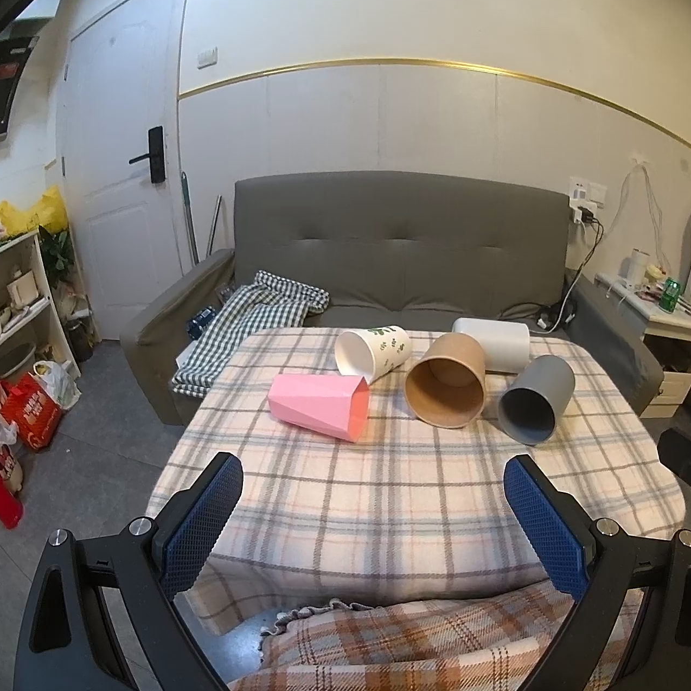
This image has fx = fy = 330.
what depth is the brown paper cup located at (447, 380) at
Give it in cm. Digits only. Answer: 40.1
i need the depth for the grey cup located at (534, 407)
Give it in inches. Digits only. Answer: 14.3
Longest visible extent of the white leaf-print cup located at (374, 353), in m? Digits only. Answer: 0.099
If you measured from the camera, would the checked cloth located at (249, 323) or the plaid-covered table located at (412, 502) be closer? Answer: plaid-covered table
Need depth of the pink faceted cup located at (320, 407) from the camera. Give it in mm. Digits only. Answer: 318
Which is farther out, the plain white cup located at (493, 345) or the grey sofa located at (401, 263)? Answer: grey sofa
